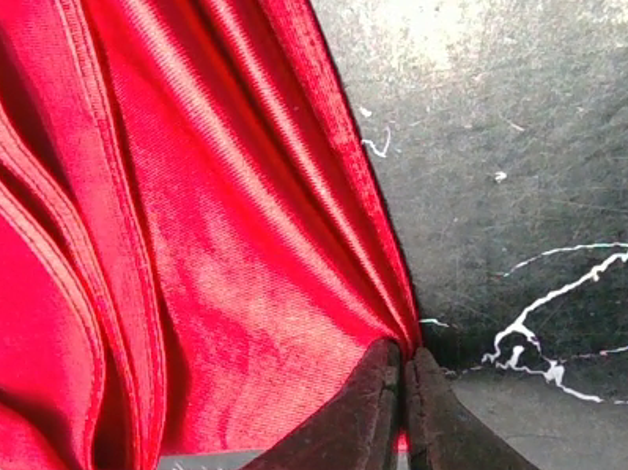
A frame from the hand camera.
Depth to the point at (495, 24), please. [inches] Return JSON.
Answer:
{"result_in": 4.4}
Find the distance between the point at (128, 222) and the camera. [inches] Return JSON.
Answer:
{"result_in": 6.7}
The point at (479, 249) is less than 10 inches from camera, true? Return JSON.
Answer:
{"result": true}
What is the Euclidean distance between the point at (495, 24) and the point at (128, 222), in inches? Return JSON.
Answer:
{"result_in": 3.9}
